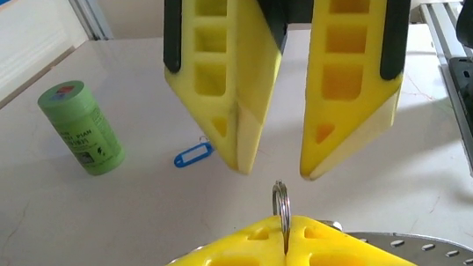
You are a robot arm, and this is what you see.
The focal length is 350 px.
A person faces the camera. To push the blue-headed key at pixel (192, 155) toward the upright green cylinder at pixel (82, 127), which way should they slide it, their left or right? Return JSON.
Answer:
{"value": "right"}
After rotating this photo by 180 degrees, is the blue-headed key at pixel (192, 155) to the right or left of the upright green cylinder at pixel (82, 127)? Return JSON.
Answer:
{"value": "left"}
